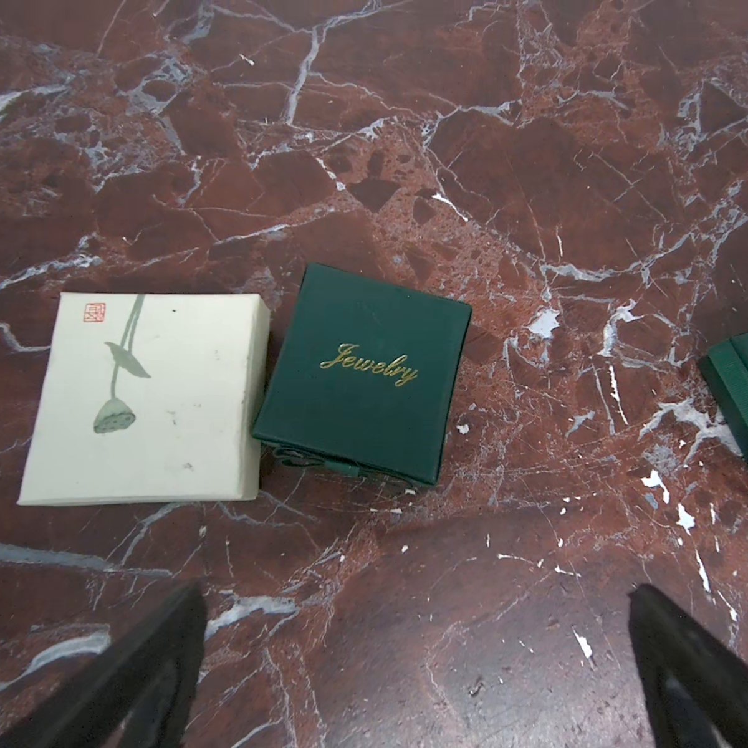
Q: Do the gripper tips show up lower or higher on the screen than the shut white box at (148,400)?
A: lower
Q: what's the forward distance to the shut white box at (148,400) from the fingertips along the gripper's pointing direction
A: ~4 in
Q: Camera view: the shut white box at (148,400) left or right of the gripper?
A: left
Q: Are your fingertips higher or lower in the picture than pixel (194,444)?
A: lower
